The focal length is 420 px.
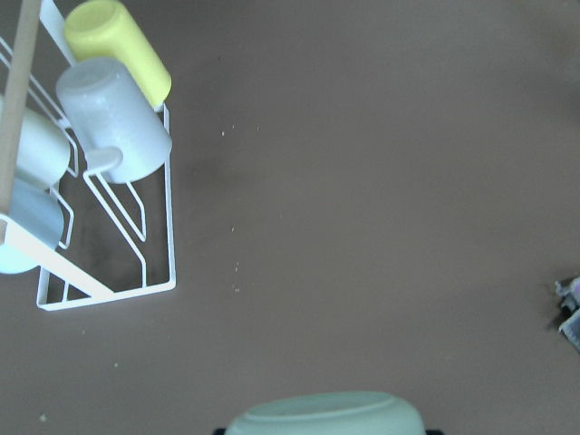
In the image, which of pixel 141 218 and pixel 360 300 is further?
pixel 141 218

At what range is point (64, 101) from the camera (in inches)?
12.49

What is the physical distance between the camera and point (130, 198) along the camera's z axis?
0.46 metres

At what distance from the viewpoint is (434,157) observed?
1.519 ft

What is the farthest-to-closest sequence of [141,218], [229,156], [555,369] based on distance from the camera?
[229,156], [141,218], [555,369]

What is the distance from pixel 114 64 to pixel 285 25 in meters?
0.31

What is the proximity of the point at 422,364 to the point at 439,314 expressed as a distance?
0.159 feet

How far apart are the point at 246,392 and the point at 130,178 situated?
21.3 centimetres

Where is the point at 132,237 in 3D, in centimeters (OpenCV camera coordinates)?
(-16.6, 2.3, 44.0)

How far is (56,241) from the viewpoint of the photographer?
362 mm

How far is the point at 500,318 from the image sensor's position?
1.258 feet

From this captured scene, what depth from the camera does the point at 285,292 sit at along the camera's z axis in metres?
0.41

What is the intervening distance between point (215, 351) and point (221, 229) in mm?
122

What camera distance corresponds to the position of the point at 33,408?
37.2cm

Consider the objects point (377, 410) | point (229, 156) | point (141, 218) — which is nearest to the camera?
point (377, 410)

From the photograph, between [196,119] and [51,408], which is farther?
[196,119]

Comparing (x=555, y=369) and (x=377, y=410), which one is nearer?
(x=377, y=410)

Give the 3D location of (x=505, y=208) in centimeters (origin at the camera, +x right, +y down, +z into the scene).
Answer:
(22.0, -0.7, 43.0)

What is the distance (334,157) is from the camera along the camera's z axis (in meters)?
0.47

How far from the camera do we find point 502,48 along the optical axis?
52.8 centimetres

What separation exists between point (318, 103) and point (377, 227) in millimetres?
175

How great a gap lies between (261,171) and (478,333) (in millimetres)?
270

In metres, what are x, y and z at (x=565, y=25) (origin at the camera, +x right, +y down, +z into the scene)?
(0.356, -0.247, 0.539)
